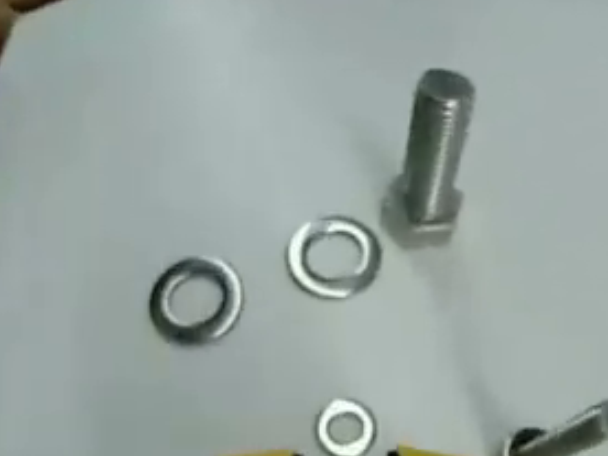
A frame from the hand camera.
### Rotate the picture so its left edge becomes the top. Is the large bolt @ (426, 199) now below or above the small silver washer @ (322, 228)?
Below

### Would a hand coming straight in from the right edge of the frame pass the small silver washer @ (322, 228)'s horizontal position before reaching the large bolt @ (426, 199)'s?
No

